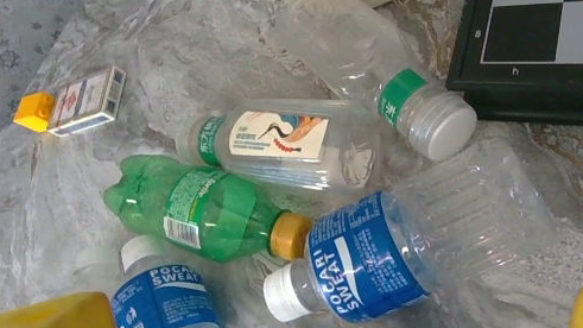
**To guide a person at the camera from the Pocari bottle at <468, 216> to the green bottle at <211, 213>, do I say go left or right?**
Left

**To slip past the Pocari bottle at <468, 216> without contact, should the gripper travel along the right or left part of the frame?**
Left

**From the camera's view, which side of the green bottle at <211, 213>, left or right, is nearer to the gripper?**
Right

